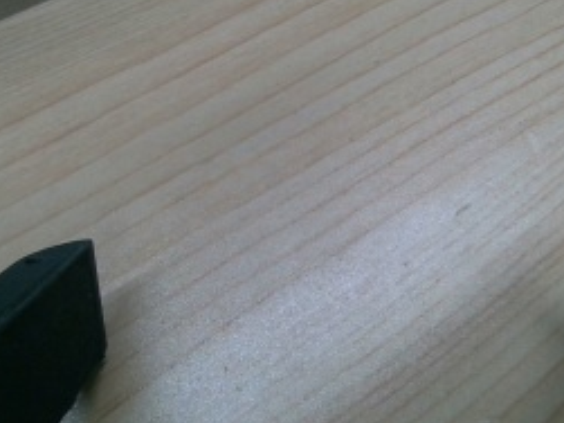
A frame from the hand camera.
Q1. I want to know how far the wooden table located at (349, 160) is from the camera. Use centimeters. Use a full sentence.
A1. The wooden table located at (349, 160) appears at a camera distance of 12.5 centimeters.

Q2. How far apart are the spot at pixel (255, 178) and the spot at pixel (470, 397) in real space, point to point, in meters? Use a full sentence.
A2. The direct distance between the spot at pixel (255, 178) and the spot at pixel (470, 397) works out to 0.069 meters.

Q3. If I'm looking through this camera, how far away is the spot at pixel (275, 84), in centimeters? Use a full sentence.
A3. The spot at pixel (275, 84) is at a depth of 13.7 centimeters.

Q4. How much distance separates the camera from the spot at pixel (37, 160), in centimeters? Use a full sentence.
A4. The distance between the lens and the spot at pixel (37, 160) is 12.6 centimeters.

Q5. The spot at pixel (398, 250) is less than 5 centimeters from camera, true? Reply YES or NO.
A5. NO

